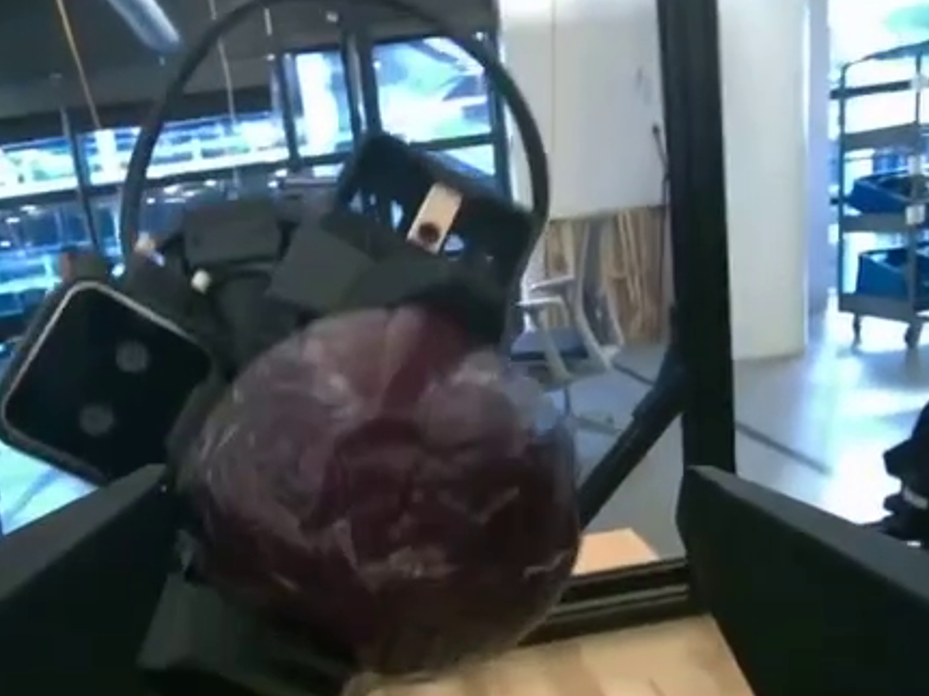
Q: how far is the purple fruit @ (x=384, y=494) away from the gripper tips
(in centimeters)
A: 1.2
